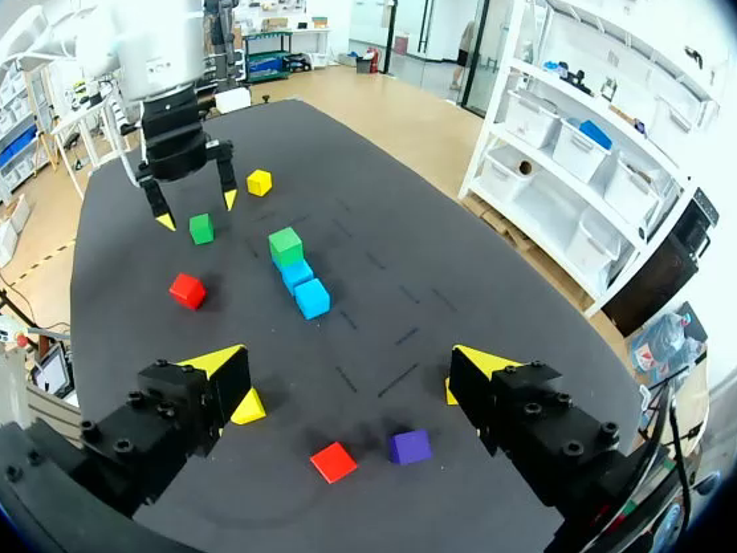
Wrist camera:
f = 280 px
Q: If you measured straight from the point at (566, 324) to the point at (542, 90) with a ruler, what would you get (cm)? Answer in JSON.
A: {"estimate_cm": 165.6}
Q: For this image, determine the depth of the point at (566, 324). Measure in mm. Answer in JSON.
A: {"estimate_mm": 351}
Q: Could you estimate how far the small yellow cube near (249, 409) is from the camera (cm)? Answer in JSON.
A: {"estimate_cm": 22.0}
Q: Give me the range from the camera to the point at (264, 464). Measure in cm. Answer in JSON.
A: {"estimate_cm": 21.5}
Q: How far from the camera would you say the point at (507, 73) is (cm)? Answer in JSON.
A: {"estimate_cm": 100.8}
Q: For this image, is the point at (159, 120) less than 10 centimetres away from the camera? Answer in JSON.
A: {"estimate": false}
